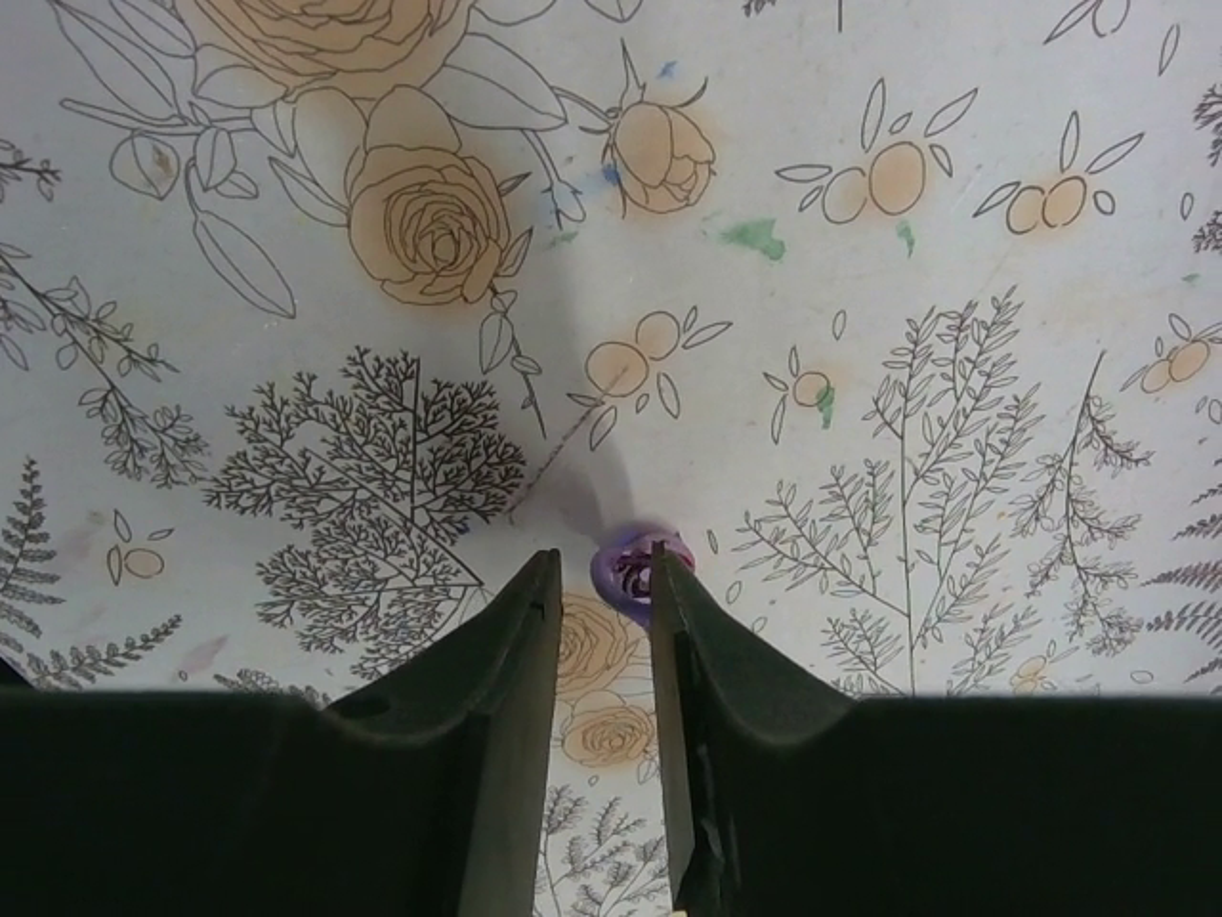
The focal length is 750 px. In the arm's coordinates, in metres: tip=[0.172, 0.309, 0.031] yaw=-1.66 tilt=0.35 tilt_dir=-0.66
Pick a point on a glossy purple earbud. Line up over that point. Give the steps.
Glossy purple earbud: at (621, 564)
Spot straight below the gripper: (590, 513)
Error right in the picture ≈ 0.006 m
Error up in the picture ≈ -0.013 m
Picture right, in the arm's axes = (cos(yaw), sin(yaw)) = (cos(-1.66), sin(-1.66)) = (-0.089, -0.996)
Picture up, in the arm's axes = (-sin(yaw), cos(yaw)) = (0.996, -0.089)
Move = error right × picture right + error up × picture up = 0.006 × (-0.089, -0.996) + (-0.013) × (0.996, -0.089) = (-0.013, -0.005) m
Goal = tip + move = (0.172, 0.309) + (-0.013, -0.005) = (0.159, 0.304) m
Length of the move = √((-0.013)² + (-0.005)²) = 0.014 m
Lined up already (within 0.02 m)? 0.014 < 0.02, so yes
